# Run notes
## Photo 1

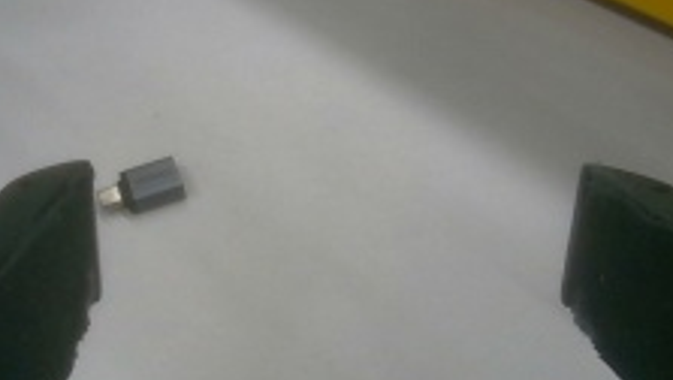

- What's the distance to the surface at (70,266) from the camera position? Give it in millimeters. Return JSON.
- {"answer_mm": 82}
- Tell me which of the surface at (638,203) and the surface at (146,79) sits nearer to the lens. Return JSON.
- {"answer": "surface at (638,203)"}
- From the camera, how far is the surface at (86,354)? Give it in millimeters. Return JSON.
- {"answer_mm": 175}
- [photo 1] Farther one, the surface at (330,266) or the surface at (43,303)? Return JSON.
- {"answer": "surface at (330,266)"}
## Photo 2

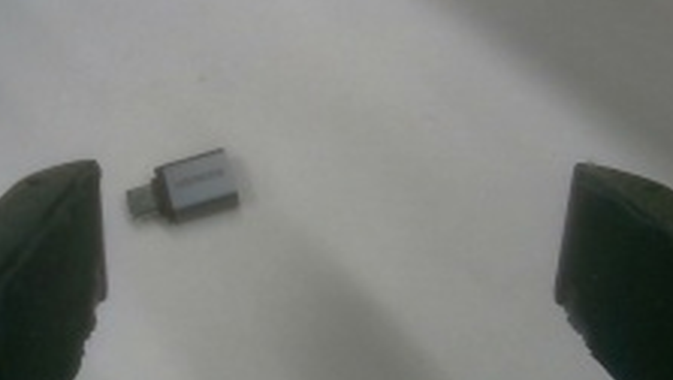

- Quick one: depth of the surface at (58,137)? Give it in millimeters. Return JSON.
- {"answer_mm": 167}
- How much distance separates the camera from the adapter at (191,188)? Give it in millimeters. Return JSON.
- {"answer_mm": 156}
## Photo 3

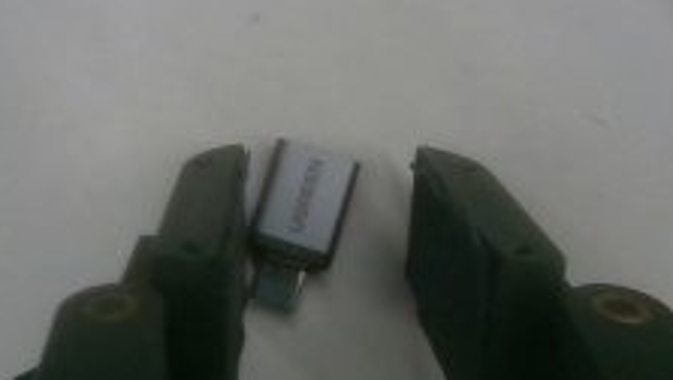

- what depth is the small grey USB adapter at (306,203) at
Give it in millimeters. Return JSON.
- {"answer_mm": 94}
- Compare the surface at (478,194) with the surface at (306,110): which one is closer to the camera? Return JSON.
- {"answer": "surface at (478,194)"}
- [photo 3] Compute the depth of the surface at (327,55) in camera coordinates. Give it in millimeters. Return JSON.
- {"answer_mm": 119}
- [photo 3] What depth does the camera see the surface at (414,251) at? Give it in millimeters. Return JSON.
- {"answer_mm": 94}
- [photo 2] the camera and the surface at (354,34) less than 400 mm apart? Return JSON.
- {"answer": true}
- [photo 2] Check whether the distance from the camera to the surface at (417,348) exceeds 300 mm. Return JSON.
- {"answer": false}
